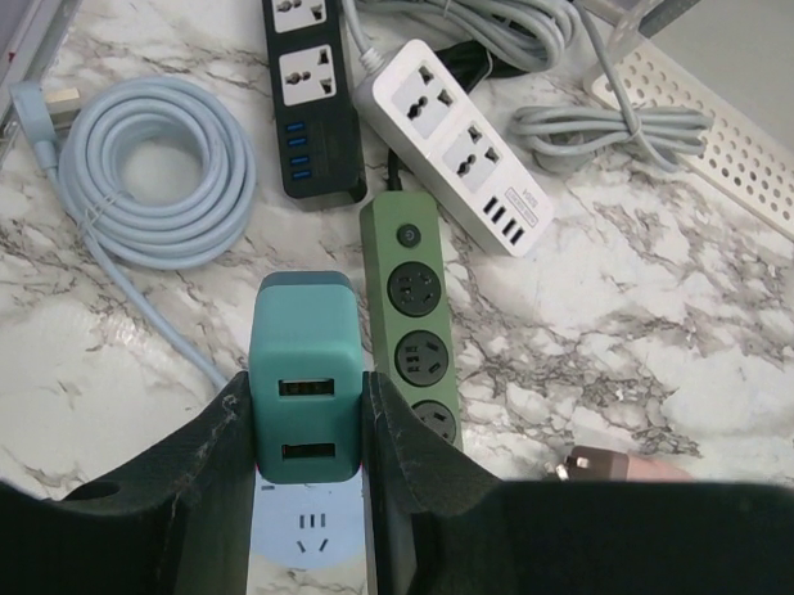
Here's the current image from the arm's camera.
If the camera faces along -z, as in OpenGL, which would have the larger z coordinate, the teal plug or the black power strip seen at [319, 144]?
the teal plug
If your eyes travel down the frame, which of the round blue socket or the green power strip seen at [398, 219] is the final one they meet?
the round blue socket
